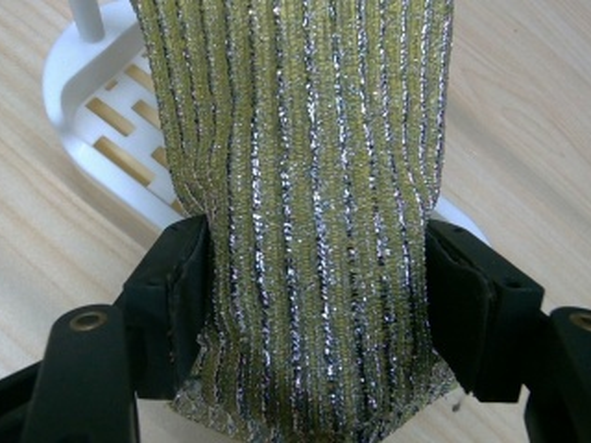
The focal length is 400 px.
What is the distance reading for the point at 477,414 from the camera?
0.501 ft

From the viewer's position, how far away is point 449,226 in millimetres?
95

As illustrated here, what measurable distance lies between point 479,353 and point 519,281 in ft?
0.05

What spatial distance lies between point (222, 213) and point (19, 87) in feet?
0.36

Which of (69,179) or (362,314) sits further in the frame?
(69,179)

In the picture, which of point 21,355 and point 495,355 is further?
point 21,355

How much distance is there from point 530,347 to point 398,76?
0.06 metres

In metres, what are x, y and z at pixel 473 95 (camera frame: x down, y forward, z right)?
(-0.060, 0.192, 0.084)

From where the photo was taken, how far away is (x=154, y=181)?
5.20 inches

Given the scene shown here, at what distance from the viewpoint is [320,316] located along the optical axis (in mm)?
81

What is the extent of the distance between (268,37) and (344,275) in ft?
0.16

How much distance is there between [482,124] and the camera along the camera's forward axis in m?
0.19

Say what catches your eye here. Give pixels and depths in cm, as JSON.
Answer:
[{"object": "small drying rack", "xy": [84, 87], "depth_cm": 12.5}]

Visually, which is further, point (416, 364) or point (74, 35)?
point (74, 35)

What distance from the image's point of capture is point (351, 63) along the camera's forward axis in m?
0.08

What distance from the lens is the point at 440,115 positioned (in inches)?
3.56

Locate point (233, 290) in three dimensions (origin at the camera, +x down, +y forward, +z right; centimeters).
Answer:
(1.4, 8.3, -1.3)

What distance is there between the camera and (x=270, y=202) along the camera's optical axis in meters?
0.08
